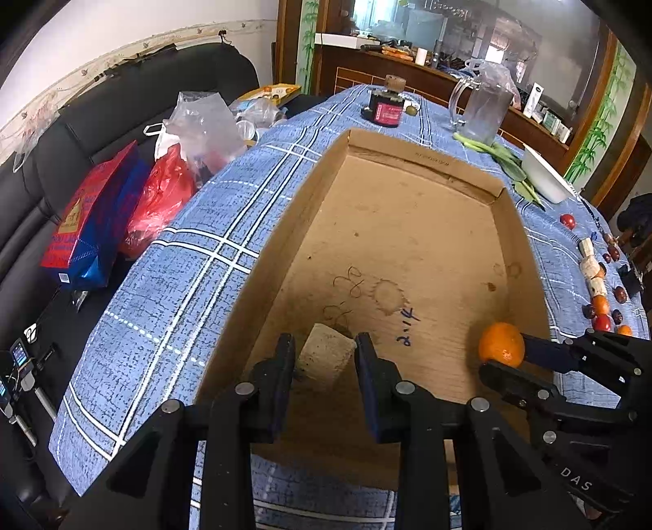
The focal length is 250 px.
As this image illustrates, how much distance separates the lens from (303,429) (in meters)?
0.12

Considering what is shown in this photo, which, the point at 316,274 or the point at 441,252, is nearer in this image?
the point at 316,274

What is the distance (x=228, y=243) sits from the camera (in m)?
0.17

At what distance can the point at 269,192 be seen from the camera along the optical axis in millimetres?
215

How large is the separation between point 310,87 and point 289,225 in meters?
1.31

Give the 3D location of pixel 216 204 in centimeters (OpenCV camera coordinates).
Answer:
(-9.4, -6.0, 19.6)

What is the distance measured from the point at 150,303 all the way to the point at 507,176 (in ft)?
1.73

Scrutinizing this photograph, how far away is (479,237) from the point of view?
22.3cm

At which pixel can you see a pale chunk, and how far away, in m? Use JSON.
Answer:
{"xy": [324, 355], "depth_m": 0.101}

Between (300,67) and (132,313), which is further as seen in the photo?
(300,67)

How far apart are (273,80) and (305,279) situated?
148.5 cm

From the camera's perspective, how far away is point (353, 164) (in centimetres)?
26.5

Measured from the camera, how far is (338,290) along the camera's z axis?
170 millimetres

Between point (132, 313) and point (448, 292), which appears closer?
point (132, 313)

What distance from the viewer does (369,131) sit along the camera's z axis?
9.72 inches

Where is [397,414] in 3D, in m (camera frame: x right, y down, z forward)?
(0.023, 0.045, 0.070)

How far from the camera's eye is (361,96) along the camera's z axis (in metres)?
0.42

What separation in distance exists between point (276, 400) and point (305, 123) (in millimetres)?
340
